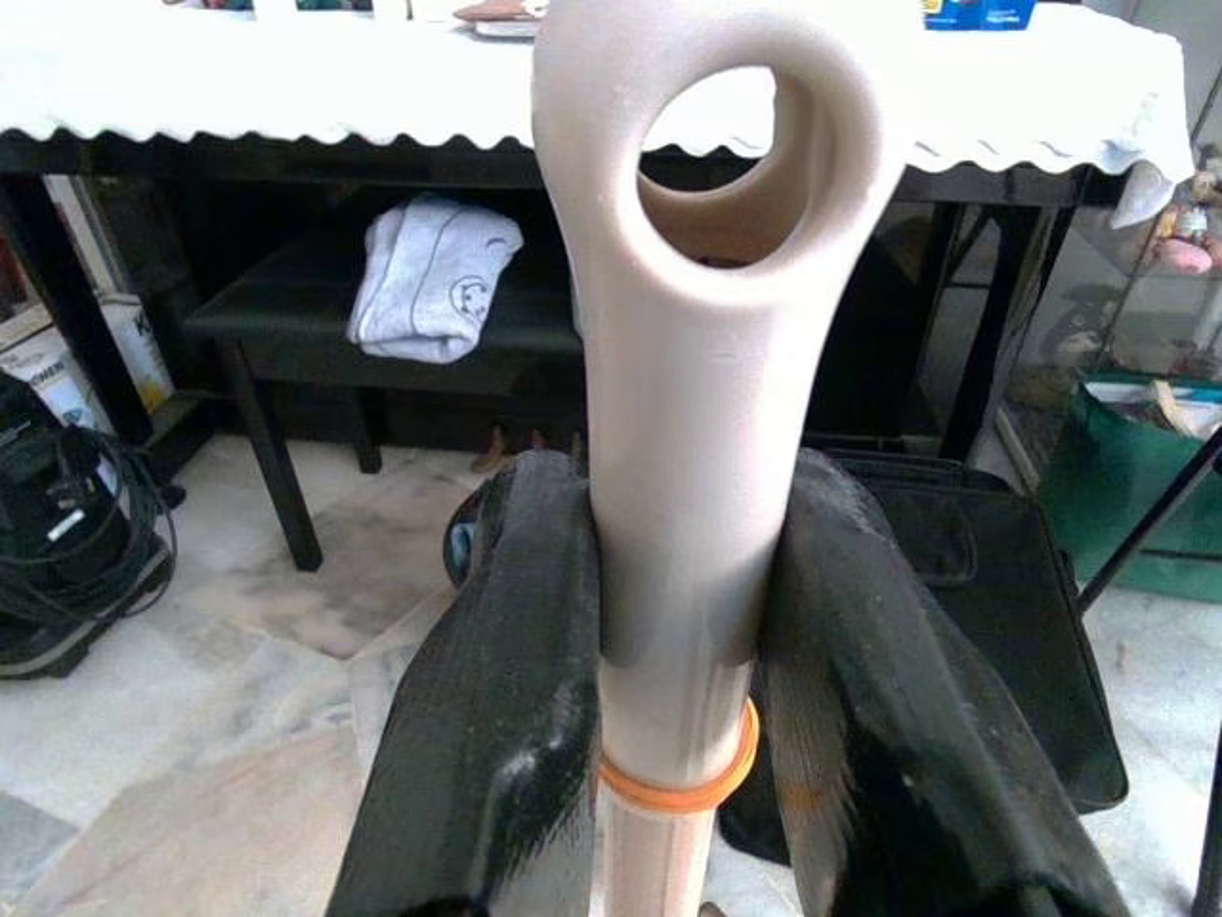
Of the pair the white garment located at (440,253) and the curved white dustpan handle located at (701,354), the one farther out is the white garment.
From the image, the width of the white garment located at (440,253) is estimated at 147 mm.
